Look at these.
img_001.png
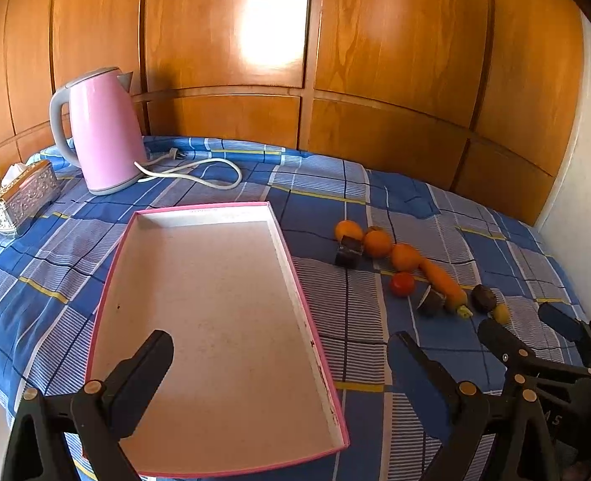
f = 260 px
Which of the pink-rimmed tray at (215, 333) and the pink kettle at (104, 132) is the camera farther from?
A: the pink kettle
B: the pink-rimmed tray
A

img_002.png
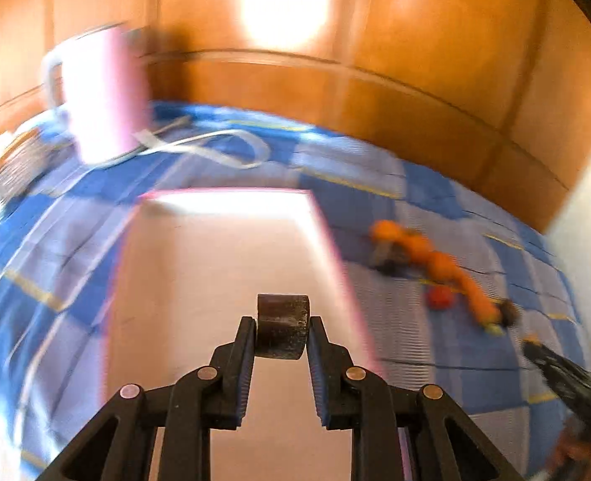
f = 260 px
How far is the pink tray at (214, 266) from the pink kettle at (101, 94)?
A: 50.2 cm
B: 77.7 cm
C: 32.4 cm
C

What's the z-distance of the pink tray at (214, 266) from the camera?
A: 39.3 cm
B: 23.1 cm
B

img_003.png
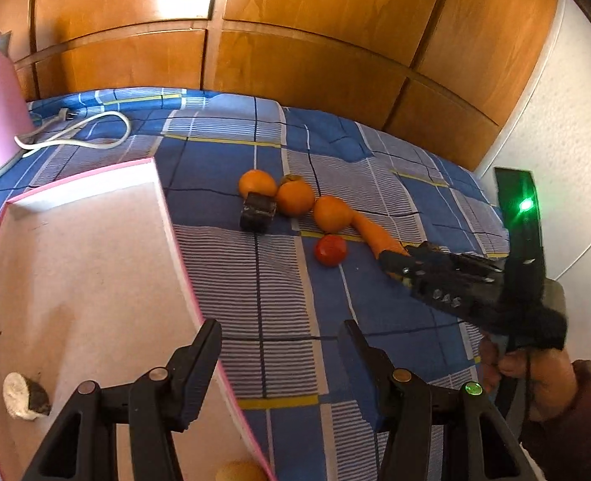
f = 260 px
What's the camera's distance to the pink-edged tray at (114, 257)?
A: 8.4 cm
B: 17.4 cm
B

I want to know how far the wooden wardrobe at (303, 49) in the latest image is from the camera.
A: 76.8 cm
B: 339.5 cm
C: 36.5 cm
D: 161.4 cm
C

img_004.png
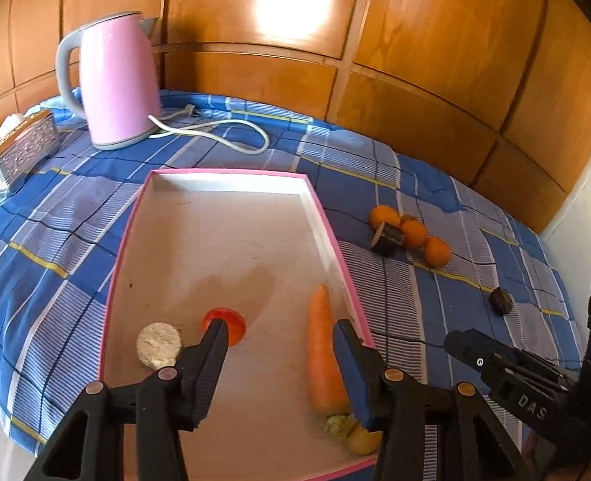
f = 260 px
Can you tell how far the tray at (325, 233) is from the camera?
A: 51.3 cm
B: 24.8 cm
B

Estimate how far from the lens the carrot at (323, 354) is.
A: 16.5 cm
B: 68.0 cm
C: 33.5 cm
A

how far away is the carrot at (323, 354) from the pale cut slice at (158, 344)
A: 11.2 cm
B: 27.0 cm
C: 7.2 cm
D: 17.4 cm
A

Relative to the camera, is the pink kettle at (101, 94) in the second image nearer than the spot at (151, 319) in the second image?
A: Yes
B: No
B

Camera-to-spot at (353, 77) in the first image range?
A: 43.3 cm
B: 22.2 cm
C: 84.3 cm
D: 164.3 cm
A

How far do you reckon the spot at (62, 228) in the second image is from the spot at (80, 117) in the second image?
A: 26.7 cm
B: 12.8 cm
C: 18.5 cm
C

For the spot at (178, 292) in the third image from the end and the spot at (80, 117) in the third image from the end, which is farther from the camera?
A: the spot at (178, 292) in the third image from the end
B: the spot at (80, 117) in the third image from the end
B

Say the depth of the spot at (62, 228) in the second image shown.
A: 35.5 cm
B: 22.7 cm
B

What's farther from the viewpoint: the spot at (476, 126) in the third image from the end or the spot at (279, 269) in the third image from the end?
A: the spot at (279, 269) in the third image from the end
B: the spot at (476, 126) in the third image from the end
B

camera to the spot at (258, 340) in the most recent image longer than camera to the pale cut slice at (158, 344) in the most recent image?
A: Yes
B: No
A

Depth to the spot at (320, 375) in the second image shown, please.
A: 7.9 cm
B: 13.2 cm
A

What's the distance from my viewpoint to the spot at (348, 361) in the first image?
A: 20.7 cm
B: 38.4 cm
A

